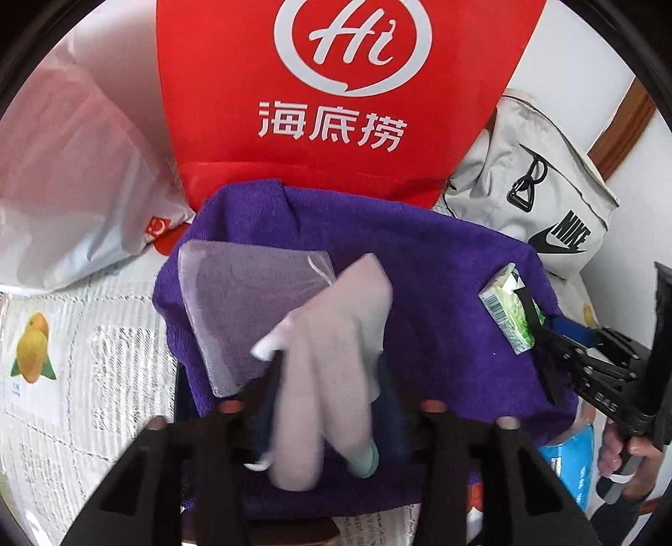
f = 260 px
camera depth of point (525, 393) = 18 cm.
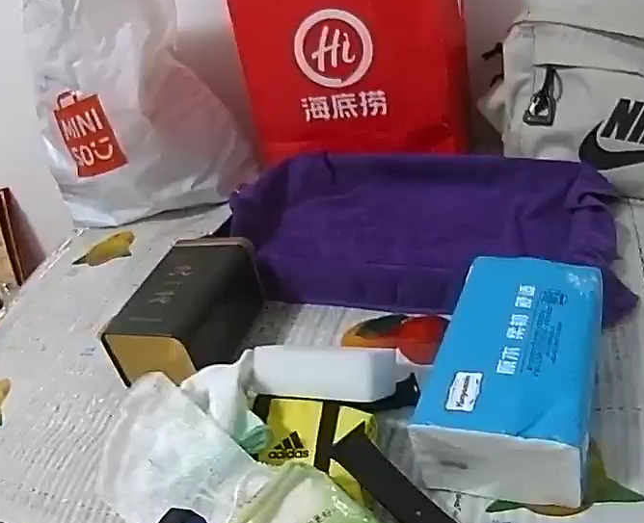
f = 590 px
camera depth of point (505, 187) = 57 cm.
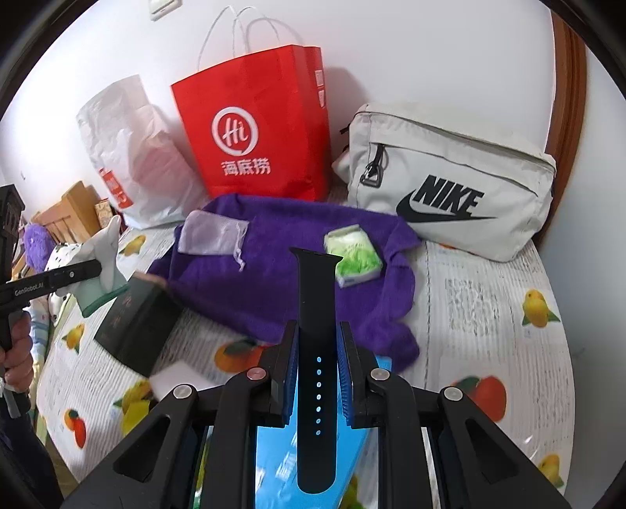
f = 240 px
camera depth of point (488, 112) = 30 cm.
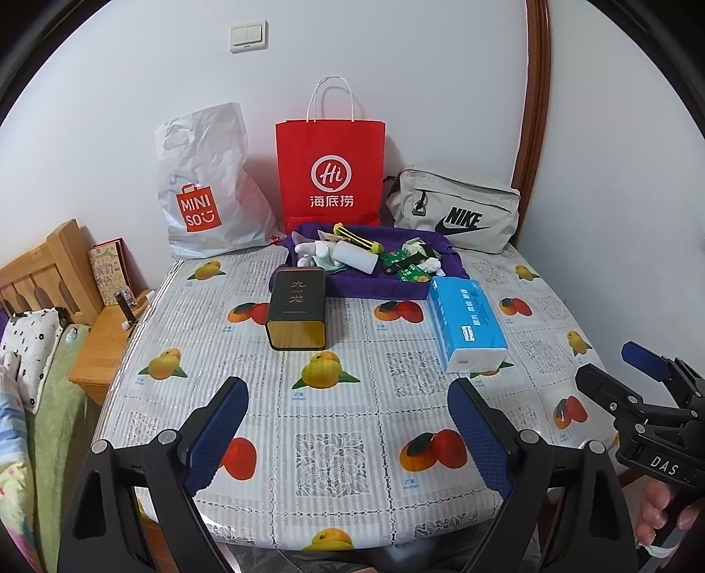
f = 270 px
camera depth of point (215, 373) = 34 cm.
